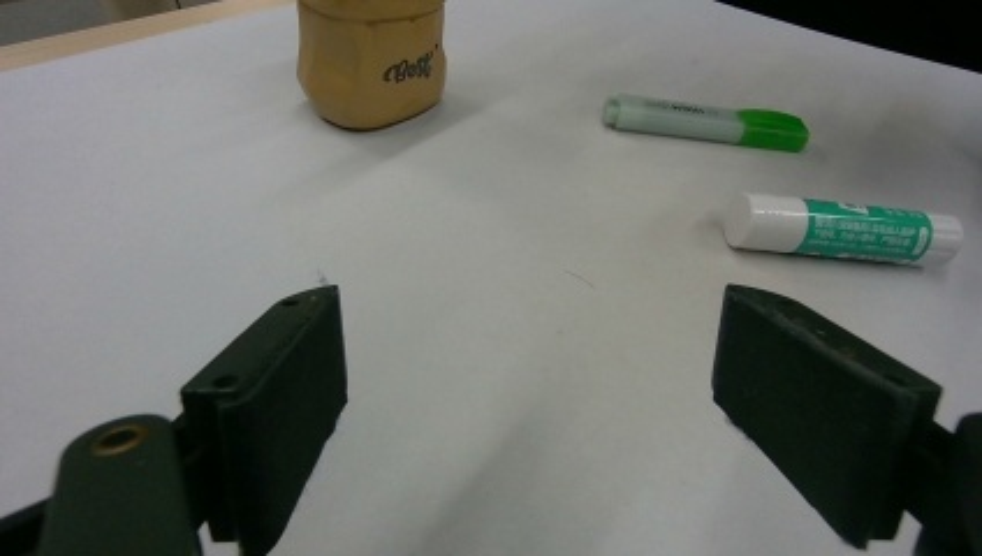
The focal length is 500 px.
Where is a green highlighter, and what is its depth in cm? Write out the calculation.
Position in the image: (772, 130)
Opposite edges: (606, 109), (808, 134)
Span in the image = sqrt((808 - 606)**2 + (134 - 109)**2) = 204 px
Physical span ~ 12.1 cm
Depth = focal length * physical span / span in the image = 500 * 12.1 / 204 = 29.7 cm
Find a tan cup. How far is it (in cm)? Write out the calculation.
Position in the image: (374, 59)
Opposite edges: (297, 64), (445, 64)
Span in the image = 445 - 297 = 148 px
Physical span ~ 8.0 cm
Depth = focal length * physical span / span in the image = 500 * 8.0 / 148 = 27.0 cm
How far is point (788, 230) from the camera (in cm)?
21.8
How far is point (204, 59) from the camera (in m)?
0.330
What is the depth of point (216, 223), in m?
0.220
